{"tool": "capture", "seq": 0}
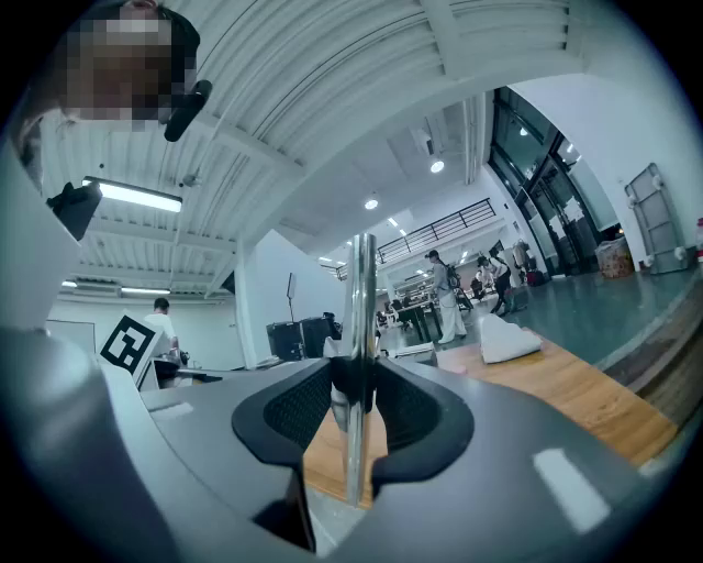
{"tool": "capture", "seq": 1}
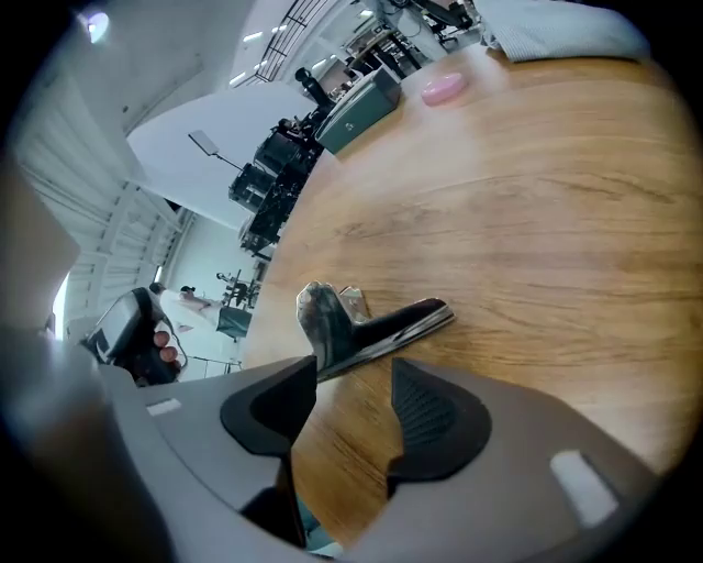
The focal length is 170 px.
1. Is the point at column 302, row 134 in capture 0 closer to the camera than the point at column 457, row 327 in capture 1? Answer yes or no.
no
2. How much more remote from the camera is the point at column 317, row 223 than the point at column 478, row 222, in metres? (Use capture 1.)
0.22 m
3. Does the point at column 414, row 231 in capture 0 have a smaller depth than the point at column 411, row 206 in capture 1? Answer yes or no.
no
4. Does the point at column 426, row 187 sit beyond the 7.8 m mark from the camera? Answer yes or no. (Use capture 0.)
no
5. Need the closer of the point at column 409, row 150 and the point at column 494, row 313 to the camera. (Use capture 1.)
the point at column 494, row 313
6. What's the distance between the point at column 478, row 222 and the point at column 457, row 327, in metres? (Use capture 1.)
0.08 m
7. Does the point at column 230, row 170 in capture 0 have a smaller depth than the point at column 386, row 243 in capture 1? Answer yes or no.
no
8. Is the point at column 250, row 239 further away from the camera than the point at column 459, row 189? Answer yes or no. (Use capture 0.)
no
